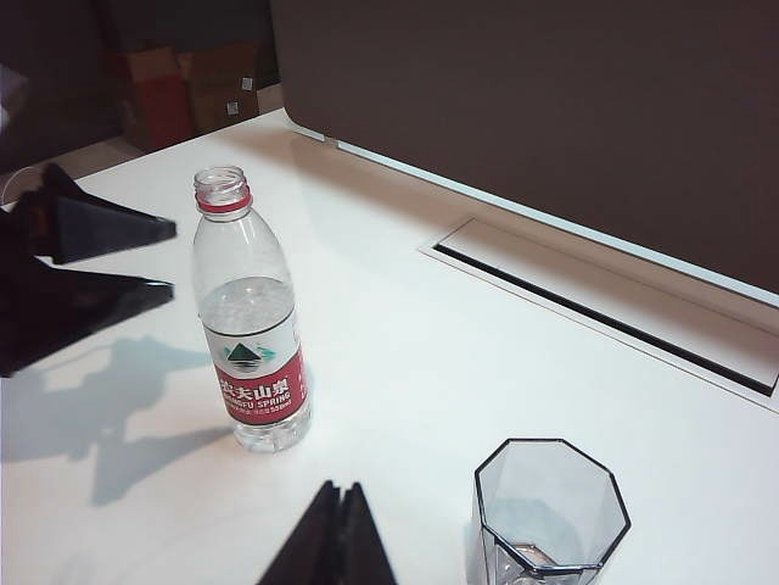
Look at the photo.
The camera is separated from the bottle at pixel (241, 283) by 33.9 cm.
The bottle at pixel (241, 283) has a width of 5.9 cm.
